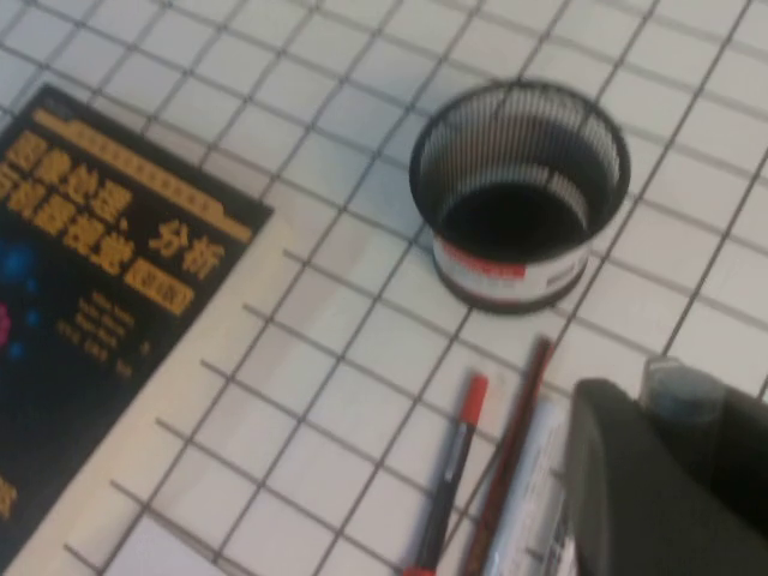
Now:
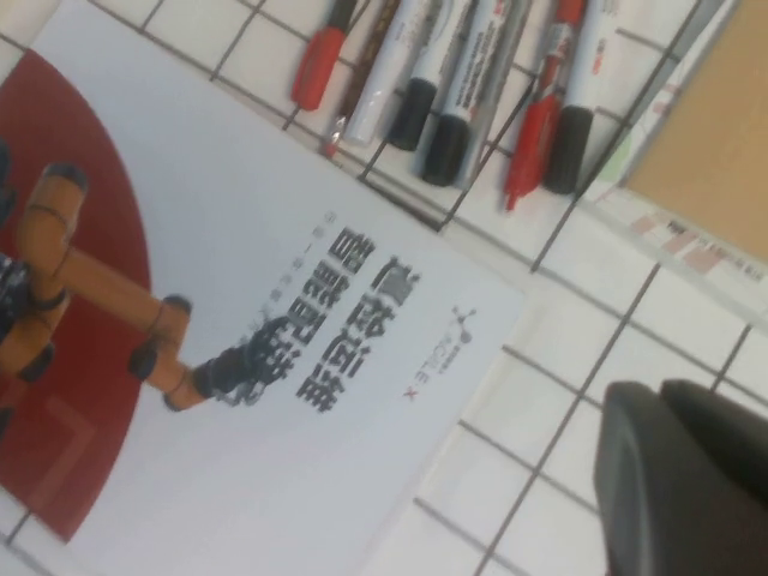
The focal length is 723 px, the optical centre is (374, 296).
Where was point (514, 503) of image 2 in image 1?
out of view
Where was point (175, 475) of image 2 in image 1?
out of view
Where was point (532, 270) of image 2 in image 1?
out of view
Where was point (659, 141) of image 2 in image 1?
out of view
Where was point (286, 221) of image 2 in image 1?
out of view
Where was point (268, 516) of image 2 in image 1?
out of view
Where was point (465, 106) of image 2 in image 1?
out of view
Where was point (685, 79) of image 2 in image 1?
out of view
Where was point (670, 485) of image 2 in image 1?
on the gripper
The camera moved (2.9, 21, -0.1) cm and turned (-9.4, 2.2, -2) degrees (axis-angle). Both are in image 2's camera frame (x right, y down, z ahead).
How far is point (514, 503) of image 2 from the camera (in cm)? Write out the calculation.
In image 1: out of view, so can't triangulate
Estimated depth ≈ 32.8 cm
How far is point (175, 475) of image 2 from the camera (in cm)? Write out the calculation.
In image 1: out of view, so can't triangulate
Estimated depth ≈ 34.4 cm
